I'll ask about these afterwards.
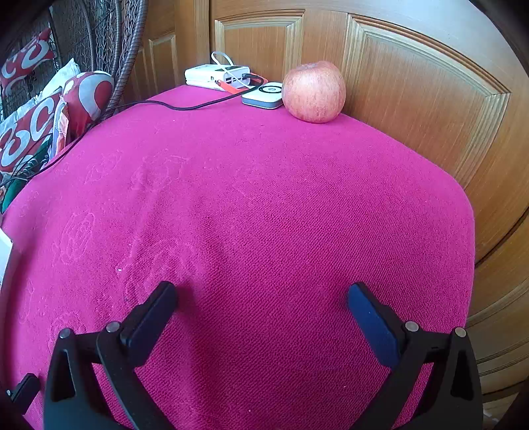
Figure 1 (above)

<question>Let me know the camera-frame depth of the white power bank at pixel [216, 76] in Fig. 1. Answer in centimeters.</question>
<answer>29.9</answer>
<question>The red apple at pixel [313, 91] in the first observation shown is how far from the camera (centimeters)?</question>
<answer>19.1</answer>
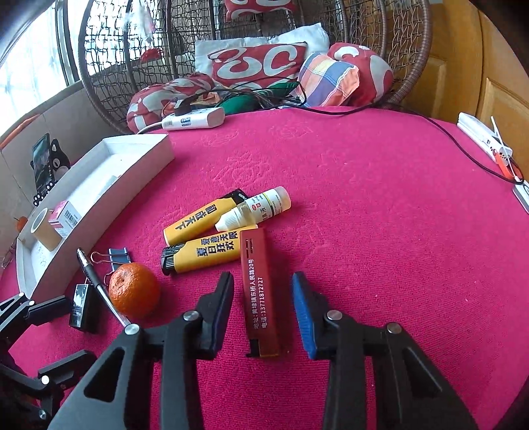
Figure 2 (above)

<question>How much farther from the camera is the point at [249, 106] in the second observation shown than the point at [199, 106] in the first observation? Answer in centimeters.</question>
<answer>17.4</answer>
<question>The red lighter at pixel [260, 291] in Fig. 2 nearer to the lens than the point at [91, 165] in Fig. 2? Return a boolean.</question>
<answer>true</answer>
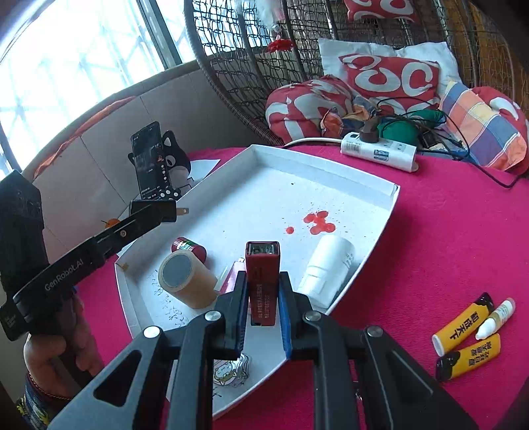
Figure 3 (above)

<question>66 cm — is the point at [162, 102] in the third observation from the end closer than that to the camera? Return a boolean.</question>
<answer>true</answer>
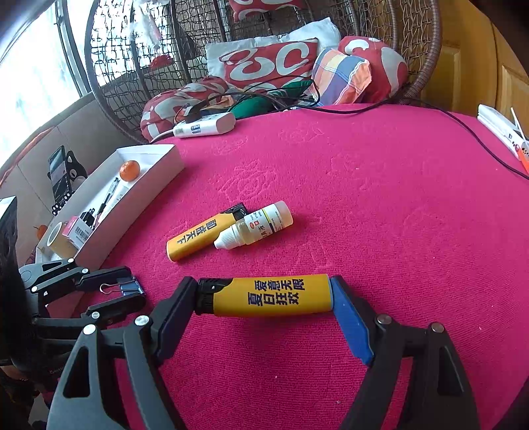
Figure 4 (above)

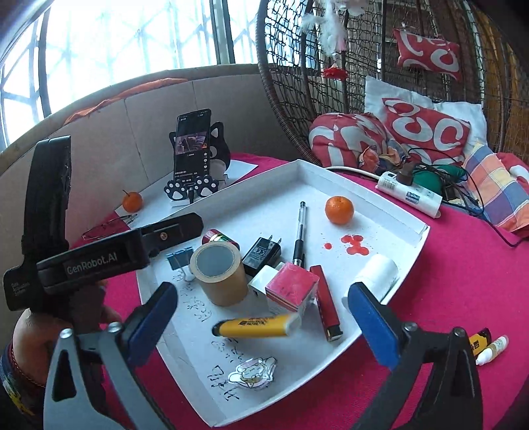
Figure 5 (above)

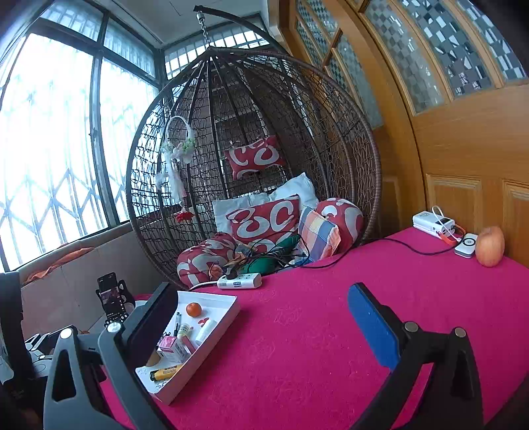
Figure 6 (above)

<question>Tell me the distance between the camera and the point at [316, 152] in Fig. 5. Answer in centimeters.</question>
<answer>43.5</answer>
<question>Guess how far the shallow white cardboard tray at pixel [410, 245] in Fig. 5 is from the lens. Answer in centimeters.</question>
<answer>22.2</answer>
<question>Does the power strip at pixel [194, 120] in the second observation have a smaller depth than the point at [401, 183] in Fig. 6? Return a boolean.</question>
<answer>true</answer>
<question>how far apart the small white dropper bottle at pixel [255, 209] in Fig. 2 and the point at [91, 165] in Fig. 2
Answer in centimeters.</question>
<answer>41.9</answer>
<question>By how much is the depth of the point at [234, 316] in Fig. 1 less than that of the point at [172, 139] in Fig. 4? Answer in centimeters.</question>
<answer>29.1</answer>
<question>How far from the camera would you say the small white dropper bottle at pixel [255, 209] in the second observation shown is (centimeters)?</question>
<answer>15.6</answer>
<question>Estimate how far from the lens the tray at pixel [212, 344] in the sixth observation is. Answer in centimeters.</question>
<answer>34.5</answer>
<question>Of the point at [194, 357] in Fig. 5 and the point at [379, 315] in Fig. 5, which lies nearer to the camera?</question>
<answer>point at [379, 315] in Fig. 5</answer>
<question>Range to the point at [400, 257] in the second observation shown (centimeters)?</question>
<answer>12.6</answer>
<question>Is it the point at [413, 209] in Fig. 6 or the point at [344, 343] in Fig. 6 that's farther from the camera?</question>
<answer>point at [413, 209] in Fig. 6</answer>
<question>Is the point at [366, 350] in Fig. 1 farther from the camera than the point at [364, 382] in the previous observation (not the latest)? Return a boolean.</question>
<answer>false</answer>
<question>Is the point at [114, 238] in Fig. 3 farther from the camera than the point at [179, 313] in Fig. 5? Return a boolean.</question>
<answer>false</answer>
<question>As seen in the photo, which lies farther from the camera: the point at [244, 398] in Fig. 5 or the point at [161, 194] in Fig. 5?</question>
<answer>point at [161, 194] in Fig. 5</answer>
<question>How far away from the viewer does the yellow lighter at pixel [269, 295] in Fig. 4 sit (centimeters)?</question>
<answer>10.8</answer>
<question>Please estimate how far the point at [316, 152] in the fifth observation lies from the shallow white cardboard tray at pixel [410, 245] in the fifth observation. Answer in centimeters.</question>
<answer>29.6</answer>
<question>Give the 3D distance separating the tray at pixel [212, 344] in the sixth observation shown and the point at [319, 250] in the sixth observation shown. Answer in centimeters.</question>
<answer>43.0</answer>
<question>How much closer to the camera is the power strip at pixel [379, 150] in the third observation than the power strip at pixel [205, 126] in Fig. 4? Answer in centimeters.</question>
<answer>6.2</answer>
